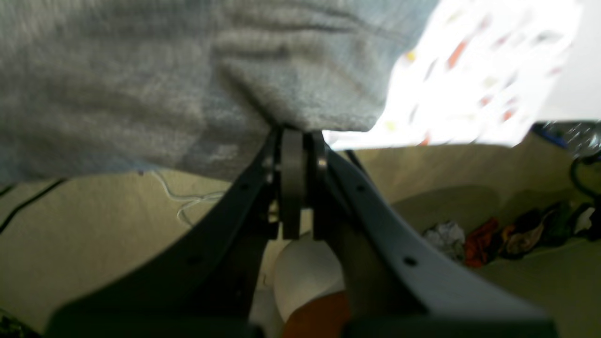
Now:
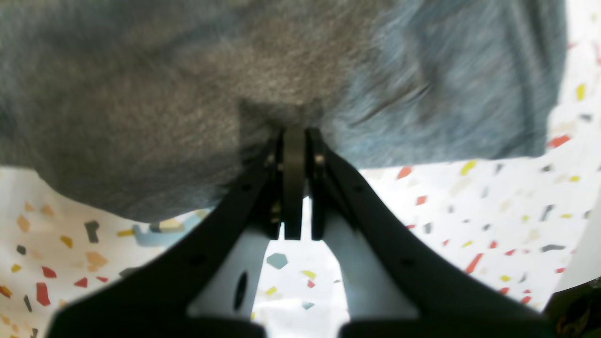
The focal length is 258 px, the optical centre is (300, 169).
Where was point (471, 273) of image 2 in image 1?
[453, 68]
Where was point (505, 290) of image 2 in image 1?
[486, 101]
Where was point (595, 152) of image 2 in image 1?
out of view
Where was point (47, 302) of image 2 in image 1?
out of view
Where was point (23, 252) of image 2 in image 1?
out of view
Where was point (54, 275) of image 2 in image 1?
out of view
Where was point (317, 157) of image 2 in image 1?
on the gripper
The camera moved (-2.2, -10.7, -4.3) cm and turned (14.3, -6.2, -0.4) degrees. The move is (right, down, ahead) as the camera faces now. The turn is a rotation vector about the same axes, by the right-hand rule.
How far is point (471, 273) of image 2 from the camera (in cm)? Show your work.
Same point in image 1: (453, 68)
Lens distortion: small
With the camera's turn undone = (453, 68) rotated by (-14.3, 6.2, 0.4) degrees = (482, 134)
Shift in y = 134 - 273 = -139 px
Pixels from centre = 134 - 169 = -35 px
Depth = (focal length * move down - pixels from centre * move ahead) / shift = (258 * (-10.7) - (-35) * (-4.3)) / (-139) = (-2760.6 - 150.5) / (-139) = -2911.1 / (-139) = 20.9 cm
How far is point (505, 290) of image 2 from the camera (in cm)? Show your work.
Same point in image 1: (486, 101)
Lens distortion: small
With the camera's turn undone = (486, 101) rotated by (-14.3, 6.2, 0.4) degrees = (525, 165)
Shift in y = 165 - 290 = -125 px
Pixels from centre = 165 - 169 = -4 px
Depth = (focal length * move down - pixels from centre * move ahead) / shift = (258 * (-10.7) - (-4) * (-4.3)) / (-125) = (-2760.6 - 17.2) / (-125) = -2777.8 / (-125) = 22.2 cm
